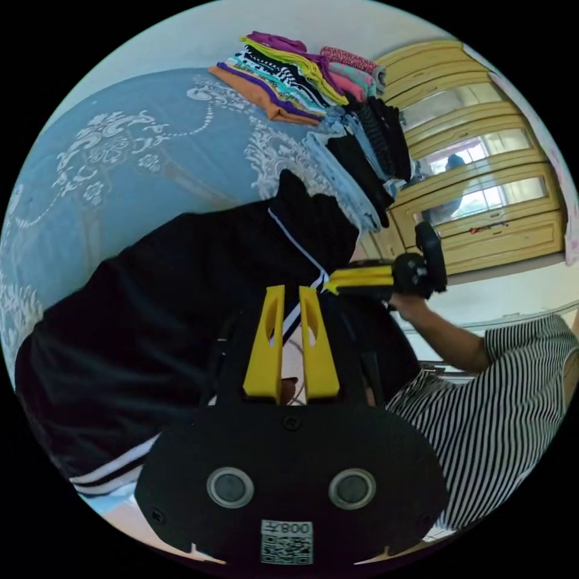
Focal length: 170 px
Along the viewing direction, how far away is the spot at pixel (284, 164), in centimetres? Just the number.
58.9
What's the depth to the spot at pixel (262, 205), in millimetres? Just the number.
453
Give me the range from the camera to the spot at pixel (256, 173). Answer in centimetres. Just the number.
50.2
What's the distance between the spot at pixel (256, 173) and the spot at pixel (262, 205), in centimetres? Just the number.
17.8
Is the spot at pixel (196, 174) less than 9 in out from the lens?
No.
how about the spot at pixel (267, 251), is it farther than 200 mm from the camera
Yes.
